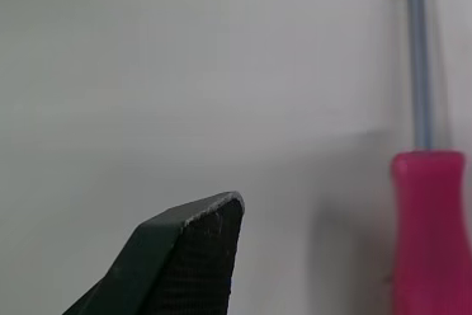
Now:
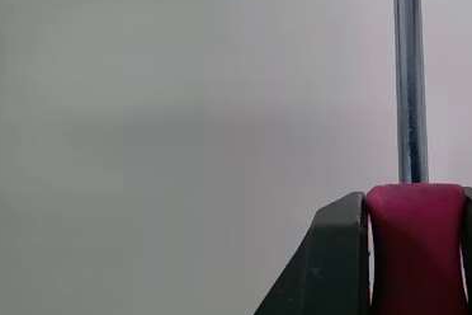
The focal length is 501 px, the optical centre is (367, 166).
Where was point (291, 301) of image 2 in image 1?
on the gripper
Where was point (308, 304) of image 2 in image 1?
on the gripper
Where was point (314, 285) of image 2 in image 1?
on the gripper
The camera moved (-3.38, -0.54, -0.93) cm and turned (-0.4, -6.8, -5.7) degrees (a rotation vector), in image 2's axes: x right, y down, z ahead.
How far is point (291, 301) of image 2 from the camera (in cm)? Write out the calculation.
Same point in image 1: it moves with the camera, so can't triangulate
Depth by eye ~ 6.4 cm
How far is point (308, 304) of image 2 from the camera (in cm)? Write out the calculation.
Same point in image 1: it moves with the camera, so can't triangulate
Depth by eye ~ 6.3 cm
